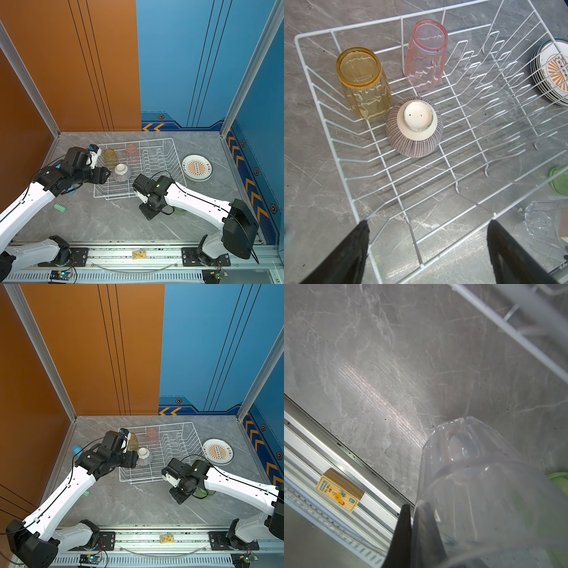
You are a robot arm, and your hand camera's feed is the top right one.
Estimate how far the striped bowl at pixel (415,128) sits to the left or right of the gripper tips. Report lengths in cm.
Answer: left by 1.9 centimeters
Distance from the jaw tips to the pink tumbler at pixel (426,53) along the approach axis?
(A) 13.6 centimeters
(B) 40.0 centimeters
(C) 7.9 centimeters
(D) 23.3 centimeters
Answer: D
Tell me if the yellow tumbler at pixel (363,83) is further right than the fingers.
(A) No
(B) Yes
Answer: A
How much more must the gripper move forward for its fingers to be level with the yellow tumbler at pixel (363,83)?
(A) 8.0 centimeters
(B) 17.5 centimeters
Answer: B
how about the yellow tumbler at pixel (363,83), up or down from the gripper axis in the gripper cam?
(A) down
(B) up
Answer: B
